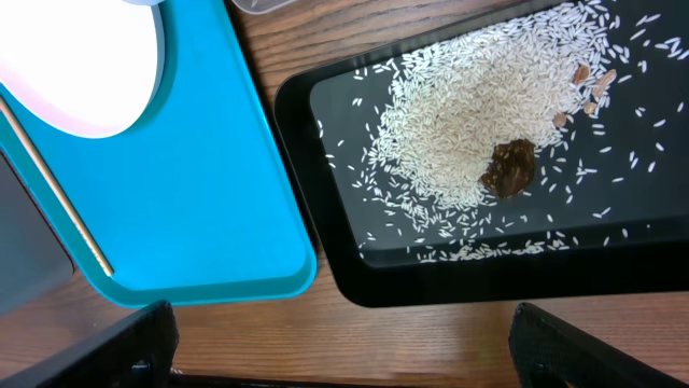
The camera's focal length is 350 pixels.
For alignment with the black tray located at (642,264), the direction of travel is right.
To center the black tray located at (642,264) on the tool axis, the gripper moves 20.4 cm right and 7.1 cm down.
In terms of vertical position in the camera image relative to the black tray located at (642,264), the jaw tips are further down.
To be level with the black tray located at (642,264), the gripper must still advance 12.4 cm.
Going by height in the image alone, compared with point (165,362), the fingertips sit higher.
